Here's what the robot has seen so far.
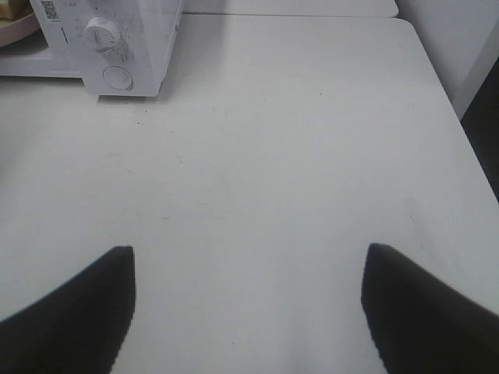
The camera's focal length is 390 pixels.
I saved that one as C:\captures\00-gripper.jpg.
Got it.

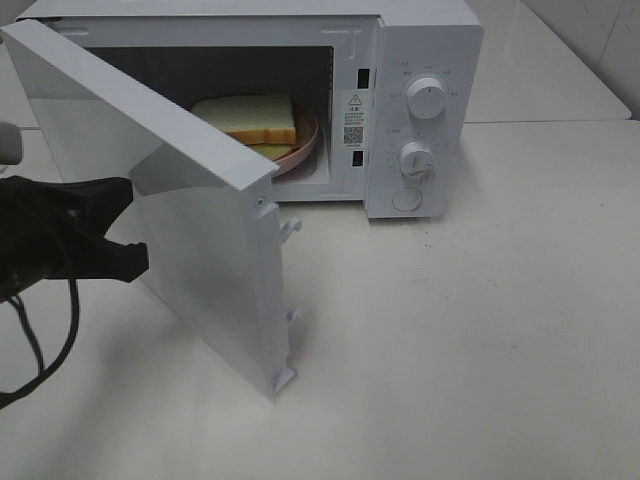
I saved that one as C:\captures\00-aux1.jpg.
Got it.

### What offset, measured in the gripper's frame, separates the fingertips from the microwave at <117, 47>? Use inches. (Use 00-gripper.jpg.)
5.7 inches to the left, 1.8 inches up and 14.9 inches forward

